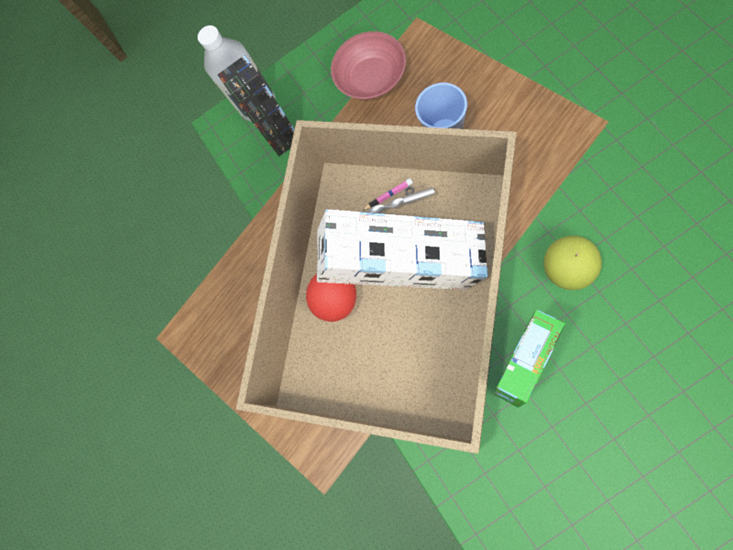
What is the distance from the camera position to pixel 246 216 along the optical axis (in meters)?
1.927

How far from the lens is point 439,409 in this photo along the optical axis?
2.555ft

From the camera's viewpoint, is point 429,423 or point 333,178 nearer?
point 429,423

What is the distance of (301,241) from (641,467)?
1.789 ft

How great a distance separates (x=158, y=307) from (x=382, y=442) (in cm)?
87.1

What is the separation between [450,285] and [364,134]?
23.9 centimetres

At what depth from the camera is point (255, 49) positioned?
209.1 cm

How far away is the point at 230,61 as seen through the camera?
0.825 metres

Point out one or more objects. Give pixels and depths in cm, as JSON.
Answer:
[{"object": "cup", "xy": [442, 106], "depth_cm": 85.6}, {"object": "pencil", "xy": [388, 193], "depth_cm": 86.2}, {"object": "bowl", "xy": [368, 65], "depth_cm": 93.5}]

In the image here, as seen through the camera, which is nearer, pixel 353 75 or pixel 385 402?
pixel 385 402

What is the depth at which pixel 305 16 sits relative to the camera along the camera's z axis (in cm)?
208.4

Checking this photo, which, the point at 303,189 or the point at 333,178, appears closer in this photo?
the point at 303,189

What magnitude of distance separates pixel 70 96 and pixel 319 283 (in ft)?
6.328

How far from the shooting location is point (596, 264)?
73.2cm

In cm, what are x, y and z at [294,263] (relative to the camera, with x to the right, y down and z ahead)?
(-10.5, -1.7, 83.0)

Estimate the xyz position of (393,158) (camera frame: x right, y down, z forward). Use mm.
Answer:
(40, -173, 847)

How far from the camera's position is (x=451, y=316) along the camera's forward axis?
0.807 metres

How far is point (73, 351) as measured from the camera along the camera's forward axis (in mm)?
1932
